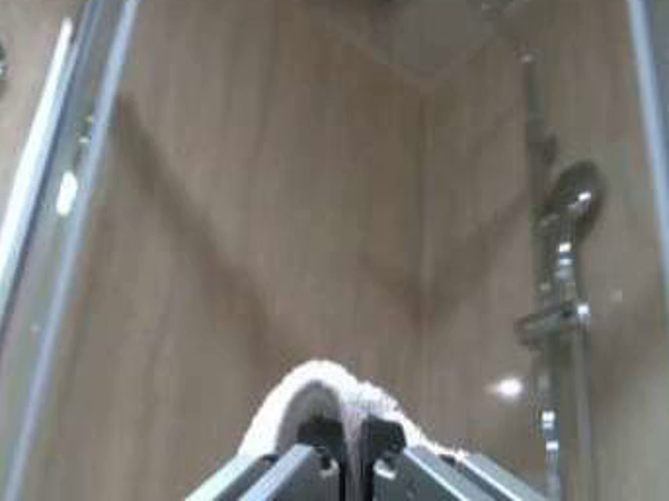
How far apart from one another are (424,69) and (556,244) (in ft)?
1.97

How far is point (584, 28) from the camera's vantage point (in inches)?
49.13

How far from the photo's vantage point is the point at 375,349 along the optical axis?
1.34 meters

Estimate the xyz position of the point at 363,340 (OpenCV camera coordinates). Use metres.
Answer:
(0.059, 0.139, 1.333)

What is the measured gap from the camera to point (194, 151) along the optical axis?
48.77 inches

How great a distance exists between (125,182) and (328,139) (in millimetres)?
481

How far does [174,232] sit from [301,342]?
291mm

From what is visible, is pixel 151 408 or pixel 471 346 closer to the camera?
pixel 151 408

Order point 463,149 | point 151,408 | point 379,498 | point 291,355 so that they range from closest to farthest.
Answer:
1. point 379,498
2. point 151,408
3. point 291,355
4. point 463,149

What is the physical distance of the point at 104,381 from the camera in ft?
3.36

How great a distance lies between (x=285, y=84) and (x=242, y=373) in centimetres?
51.6

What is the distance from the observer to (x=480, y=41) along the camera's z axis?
1.51 m

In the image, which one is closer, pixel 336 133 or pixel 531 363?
pixel 531 363

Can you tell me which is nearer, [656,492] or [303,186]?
[656,492]

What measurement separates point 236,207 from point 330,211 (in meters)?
0.22

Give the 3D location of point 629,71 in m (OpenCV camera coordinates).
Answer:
(0.514, -0.236, 1.121)

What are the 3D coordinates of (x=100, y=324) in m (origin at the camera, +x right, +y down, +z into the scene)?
(-0.390, 0.092, 1.046)

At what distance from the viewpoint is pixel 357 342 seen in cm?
132.1

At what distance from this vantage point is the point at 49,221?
0.61 meters

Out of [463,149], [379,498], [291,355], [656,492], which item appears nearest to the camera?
[379,498]

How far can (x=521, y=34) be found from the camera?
137.4cm

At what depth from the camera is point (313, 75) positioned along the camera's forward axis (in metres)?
1.47

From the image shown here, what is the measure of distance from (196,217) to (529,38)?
757 millimetres
